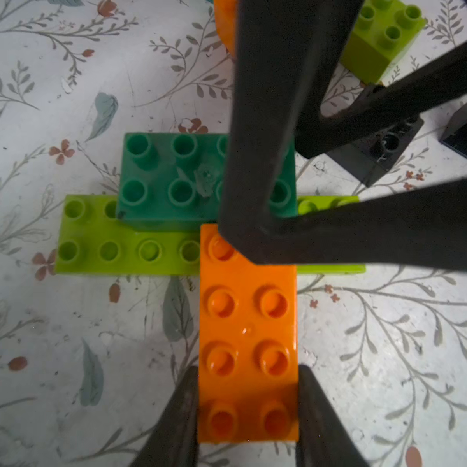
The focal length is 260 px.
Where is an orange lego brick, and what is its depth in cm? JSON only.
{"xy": [247, 378], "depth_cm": 7.6}
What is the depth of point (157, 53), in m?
0.143
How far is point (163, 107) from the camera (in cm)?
13.7
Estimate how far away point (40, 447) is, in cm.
10.6
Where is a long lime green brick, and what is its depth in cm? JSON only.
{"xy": [102, 247], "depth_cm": 10.1}
